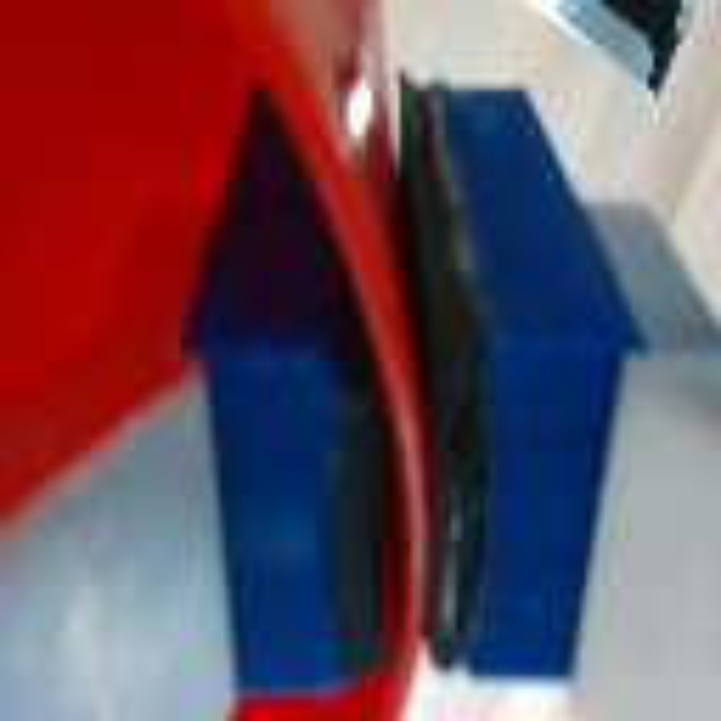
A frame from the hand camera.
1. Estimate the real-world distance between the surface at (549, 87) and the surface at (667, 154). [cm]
About 7.6 cm.
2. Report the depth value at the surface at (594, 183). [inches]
About 15.9 in.
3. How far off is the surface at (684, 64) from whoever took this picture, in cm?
The camera is 38.0 cm from the surface at (684, 64).
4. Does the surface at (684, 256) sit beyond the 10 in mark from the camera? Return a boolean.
true
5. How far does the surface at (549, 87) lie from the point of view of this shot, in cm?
The surface at (549, 87) sits about 38.4 cm away.
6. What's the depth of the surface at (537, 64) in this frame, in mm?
Around 379 mm.
